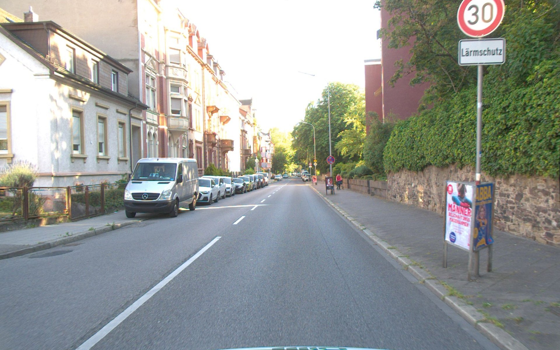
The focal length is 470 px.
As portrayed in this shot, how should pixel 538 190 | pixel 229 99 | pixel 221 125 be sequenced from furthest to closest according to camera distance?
pixel 229 99 → pixel 221 125 → pixel 538 190

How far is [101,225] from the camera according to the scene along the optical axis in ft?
51.0

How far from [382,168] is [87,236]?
1859 centimetres

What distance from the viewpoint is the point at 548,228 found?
8.89 meters

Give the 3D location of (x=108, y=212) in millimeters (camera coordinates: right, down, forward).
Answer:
(-7430, 1634, 19879)

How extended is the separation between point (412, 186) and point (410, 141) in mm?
2471

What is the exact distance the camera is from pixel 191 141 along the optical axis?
4557cm

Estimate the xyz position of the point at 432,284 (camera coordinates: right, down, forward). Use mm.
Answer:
(2070, 1496, 6574)

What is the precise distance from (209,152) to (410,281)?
48.9 metres

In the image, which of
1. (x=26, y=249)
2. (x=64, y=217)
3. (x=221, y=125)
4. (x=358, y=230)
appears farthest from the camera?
(x=221, y=125)

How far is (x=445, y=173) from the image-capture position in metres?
15.1

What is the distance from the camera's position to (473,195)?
1278cm

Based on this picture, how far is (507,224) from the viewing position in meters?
10.7

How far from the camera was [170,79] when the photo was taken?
1456 inches

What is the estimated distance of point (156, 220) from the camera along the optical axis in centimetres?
1793

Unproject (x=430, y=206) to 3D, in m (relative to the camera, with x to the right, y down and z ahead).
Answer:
(5.24, 1.19, 16.87)

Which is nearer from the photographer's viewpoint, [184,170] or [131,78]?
[184,170]

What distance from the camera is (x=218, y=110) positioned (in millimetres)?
55796

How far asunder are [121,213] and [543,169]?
56.7ft

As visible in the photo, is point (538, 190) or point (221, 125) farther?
point (221, 125)

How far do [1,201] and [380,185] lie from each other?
61.3 feet

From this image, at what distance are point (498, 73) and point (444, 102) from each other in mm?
6622

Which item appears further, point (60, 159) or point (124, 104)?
point (124, 104)
